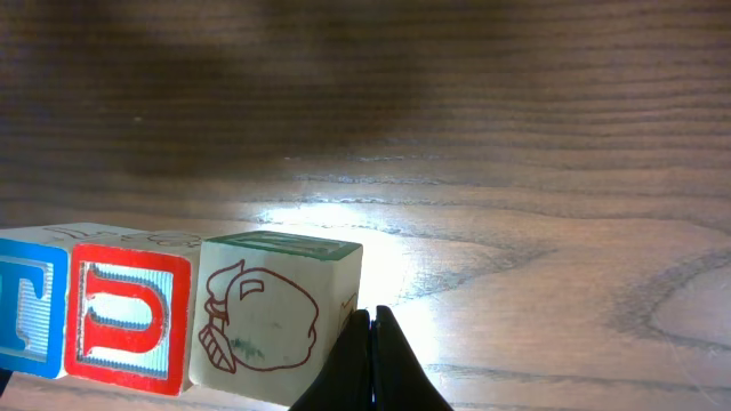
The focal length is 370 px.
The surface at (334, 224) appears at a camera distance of 15 cm.
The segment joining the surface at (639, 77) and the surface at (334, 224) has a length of 12 cm.
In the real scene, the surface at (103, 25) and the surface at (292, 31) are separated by 7 cm, point to point.
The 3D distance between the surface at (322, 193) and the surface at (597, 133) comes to 11 cm.
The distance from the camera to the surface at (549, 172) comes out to 14 cm.
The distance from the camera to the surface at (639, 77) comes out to 13 cm.
